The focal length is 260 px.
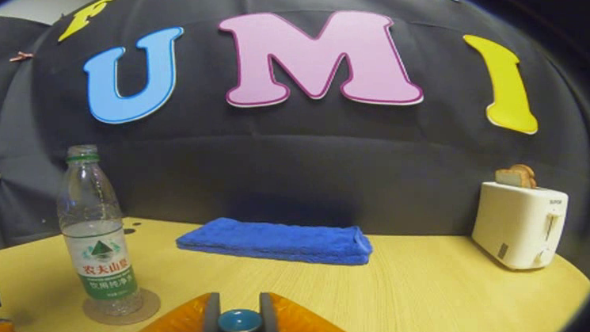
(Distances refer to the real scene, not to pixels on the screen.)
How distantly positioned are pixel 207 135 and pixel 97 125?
340 mm

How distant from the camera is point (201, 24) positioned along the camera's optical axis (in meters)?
0.479

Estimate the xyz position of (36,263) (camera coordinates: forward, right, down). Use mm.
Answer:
(234, -447, 177)

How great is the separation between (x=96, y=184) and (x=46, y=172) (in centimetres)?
62.2

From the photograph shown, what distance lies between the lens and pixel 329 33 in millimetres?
435

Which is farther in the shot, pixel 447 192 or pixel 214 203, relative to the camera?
pixel 214 203

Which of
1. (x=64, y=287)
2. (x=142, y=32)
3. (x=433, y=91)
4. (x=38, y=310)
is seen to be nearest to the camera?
(x=38, y=310)

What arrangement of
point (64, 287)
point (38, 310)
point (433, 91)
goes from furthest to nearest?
point (433, 91), point (64, 287), point (38, 310)

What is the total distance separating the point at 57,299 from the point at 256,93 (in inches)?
19.80

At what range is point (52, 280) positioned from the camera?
199mm

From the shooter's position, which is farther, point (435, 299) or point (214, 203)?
point (214, 203)

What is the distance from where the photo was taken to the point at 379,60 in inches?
16.58

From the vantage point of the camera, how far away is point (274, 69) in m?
0.457

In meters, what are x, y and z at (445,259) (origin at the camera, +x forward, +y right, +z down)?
(0.348, 0.266, 0.159)

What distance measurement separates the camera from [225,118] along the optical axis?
48.4cm

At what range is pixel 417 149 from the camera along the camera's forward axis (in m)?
0.434

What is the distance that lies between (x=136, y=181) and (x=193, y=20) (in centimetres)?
48.8

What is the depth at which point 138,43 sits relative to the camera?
0.506 metres

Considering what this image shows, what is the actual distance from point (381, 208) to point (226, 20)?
1.821 feet

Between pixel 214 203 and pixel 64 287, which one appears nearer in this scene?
pixel 64 287

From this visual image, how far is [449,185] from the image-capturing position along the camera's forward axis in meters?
0.433

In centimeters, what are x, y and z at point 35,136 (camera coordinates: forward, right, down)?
(47.3, -78.4, -15.8)
